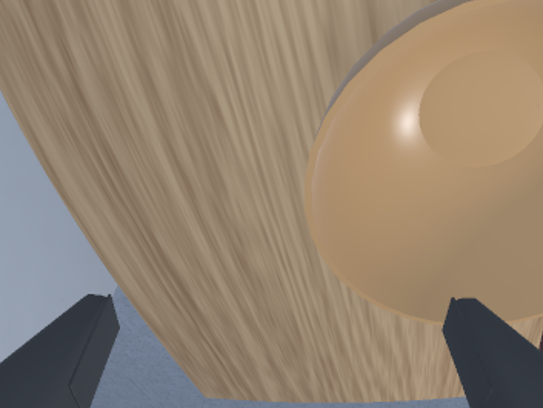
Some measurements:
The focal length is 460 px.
Operator: How far is pixel (159, 45) from where the picture was taken?
A: 0.23 m
B: 0.06 m
C: 0.03 m
D: 0.12 m
Robot: A
Operator: Compare the depth of pixel (176, 244) and the bowl at (503, 153); which is closer to the camera?
A: pixel (176, 244)
B: the bowl at (503, 153)
Robot: B
Operator: how far away is pixel (511, 279) from the camera in this shot
A: 1.70 m
B: 0.24 m
C: 0.88 m
D: 0.45 m
Robot: B
